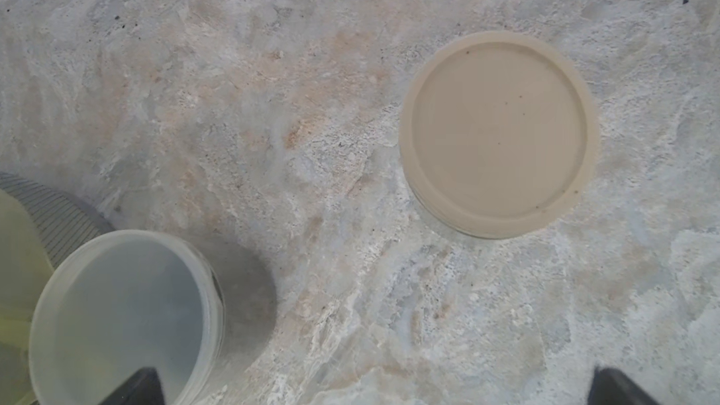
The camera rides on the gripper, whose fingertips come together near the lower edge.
**Question:** How much should the claw move across and up or down to aim at the flat tan round lid?
1: right 44 millimetres, then up 10 millimetres 2: left 44 millimetres, then up 10 millimetres
**Answer:** 1

**Question:** How far must the jaws travel forward to reach the level of the flat tan round lid?
1: 103 millimetres 2: 31 millimetres 3: 56 millimetres
**Answer:** 1

